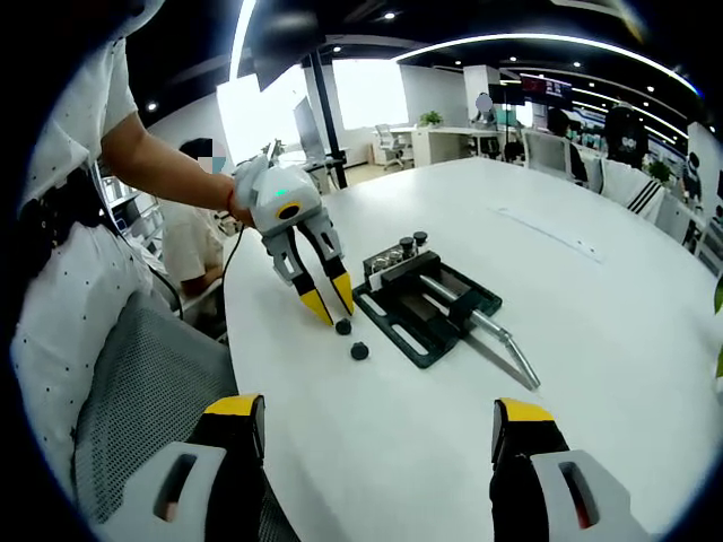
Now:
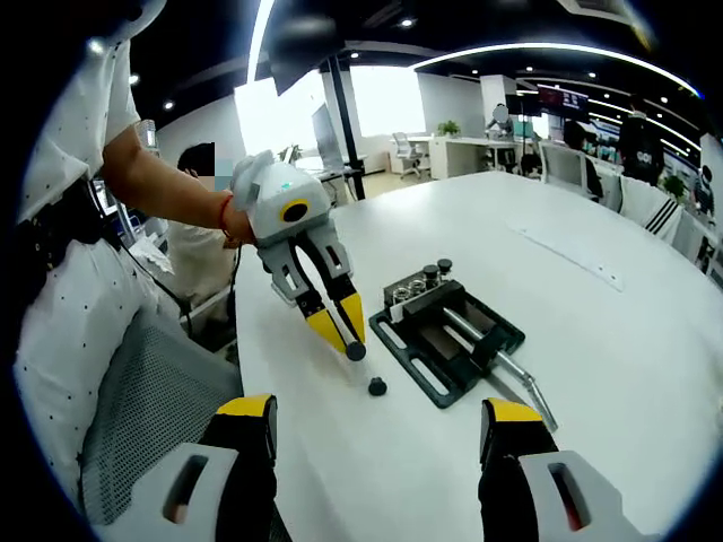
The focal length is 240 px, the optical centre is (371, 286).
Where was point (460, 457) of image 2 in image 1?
[444, 416]
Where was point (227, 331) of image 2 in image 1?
[217, 325]
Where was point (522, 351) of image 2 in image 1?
[500, 314]
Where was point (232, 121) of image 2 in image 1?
[214, 119]
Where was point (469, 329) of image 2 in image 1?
[444, 292]
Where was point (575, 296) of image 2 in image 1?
[553, 266]
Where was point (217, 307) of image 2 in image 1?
[208, 302]
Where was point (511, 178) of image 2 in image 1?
[493, 164]
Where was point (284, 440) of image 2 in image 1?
[272, 409]
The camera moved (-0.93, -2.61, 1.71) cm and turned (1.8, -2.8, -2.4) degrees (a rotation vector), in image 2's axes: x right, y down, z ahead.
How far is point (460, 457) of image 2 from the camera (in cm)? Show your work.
Match in image 1: (444, 416)
Lens distortion: too large to triangulate
Estimated depth ~ 16.1 cm
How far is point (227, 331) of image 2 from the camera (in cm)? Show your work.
Match in image 1: (217, 325)
Lens distortion: too large to triangulate
Estimated depth ~ 89.5 cm
